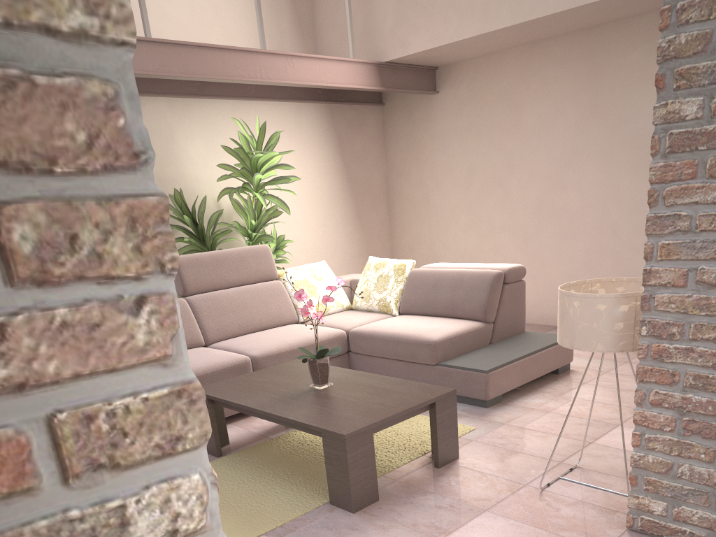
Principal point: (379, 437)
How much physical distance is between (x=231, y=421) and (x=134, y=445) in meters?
3.45

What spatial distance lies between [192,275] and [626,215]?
3.30 meters

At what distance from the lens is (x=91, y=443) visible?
480 mm

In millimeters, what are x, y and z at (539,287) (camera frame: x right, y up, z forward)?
(1424, 1343, 5643)

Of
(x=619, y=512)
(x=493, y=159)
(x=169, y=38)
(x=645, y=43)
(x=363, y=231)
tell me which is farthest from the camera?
(x=363, y=231)

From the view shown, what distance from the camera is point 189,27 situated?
16.0ft

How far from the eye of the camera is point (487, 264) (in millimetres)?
4403

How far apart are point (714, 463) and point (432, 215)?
15.8 ft

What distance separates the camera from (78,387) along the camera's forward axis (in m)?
0.47

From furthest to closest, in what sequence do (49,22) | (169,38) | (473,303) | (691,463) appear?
(169,38) > (473,303) > (691,463) > (49,22)

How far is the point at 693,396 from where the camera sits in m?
2.00

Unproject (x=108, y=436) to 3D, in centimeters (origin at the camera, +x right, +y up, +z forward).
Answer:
(-21, 0, 49)

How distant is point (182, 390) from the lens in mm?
527

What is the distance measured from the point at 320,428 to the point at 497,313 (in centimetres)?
208

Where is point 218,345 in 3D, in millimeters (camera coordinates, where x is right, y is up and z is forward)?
(-1054, 607, 4149)

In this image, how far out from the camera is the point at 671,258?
1.92m

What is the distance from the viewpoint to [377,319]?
4562 millimetres

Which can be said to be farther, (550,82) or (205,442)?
(550,82)

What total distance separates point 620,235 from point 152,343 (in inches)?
204

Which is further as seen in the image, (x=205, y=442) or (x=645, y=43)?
(x=645, y=43)

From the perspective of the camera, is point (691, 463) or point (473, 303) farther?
point (473, 303)

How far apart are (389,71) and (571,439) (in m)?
3.88

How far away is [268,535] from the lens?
250cm
